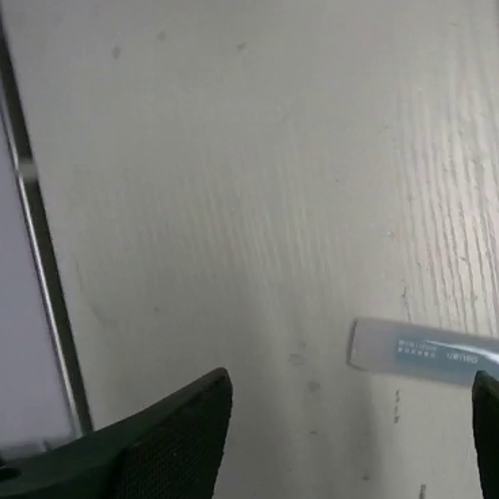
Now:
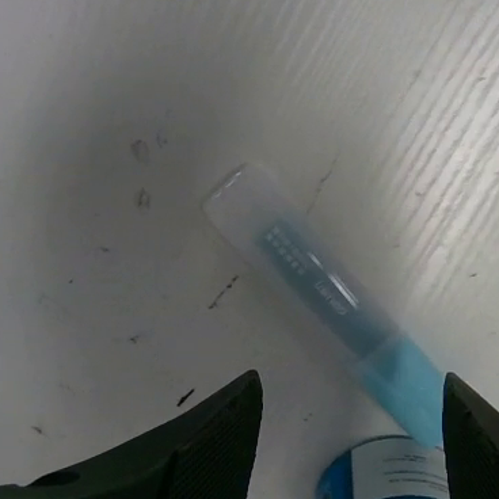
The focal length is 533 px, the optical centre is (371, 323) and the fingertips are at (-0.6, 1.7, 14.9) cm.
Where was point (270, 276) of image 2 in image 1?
[416, 372]
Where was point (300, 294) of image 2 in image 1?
[443, 368]
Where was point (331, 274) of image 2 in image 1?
[450, 344]
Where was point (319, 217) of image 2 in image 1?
[417, 317]
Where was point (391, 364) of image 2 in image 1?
out of view
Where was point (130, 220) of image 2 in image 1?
[315, 404]
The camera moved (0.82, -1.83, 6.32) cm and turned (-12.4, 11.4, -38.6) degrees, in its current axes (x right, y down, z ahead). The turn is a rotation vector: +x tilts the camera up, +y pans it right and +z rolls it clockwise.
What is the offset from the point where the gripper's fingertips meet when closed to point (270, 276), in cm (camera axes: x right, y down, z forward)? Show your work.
Match in image 1: (416, 372)
Lens distortion: small
Without the rotation = (416, 372) rotated by (12.4, -11.4, 38.6) degrees = (314, 247)
Shift in x = 314 - 270 = 44 px
Pixels from centre = 314 - 371 = -57 px
Depth = (focal length × move right - pixels from centre × move ahead) / shift = (533 × 0.82 - (-57) × 6.32) / 44 = (437.06 - (-360.24)) / 44 = 797.3 / 44 = 18.1 cm
Right of the camera = (x - centre x) × depth / focal length = (270 - 371) × 18.1 / 533 = -3.4 cm
Down from the camera = (y - centre y) × depth / focal length = (276 - 323) × 18.1 / 533 = -1.6 cm
Offset = (right, down, depth) - fingertips = (-3.4, -1.6, 18.1) - (-0.6, 1.7, 14.9) = (-2.8, -3.3, 3.2) cm
Between the fingers? no
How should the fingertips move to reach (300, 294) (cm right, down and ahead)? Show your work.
Match in image 1: (443, 368)
Lens distortion: small
Without the rotation = (443, 368) rotated by (12.4, -11.4, 38.6) degrees = (338, 261)
Shift in x = 338 - 300 = 38 px
Pixels from centre = 338 - 371 = -33 px
Depth = (focal length × move right - pixels from centre × move ahead) / shift = (533 × 0.82 - (-33) × 6.32) / 38 = (437.06 - (-208.56)) / 38 = 645.62 / 38 = 17.0 cm
Right of the camera = (x - centre x) × depth / focal length = (300 - 371) × 17.0 / 533 = -2.3 cm
Down from the camera = (y - centre y) × depth / focal length = (294 - 323) × 17.0 / 533 = -0.9 cm
Offset = (right, down, depth) - fingertips = (-2.3, -0.9, 17.0) - (-0.6, 1.7, 14.9) = (-1.7, -2.6, 2.1) cm
Between the fingers? no
